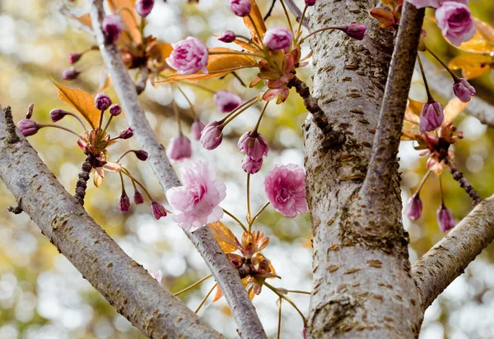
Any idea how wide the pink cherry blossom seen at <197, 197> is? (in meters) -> I'd estimate 0.046 meters.
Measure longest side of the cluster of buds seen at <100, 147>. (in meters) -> Probably 0.105 meters.
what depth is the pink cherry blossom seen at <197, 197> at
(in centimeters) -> Its depth is about 52.6 centimeters.
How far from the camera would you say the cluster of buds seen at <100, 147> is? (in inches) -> It's about 22.2 inches away.
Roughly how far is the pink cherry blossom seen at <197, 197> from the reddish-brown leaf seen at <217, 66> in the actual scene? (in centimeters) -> Just about 8.5 centimeters.
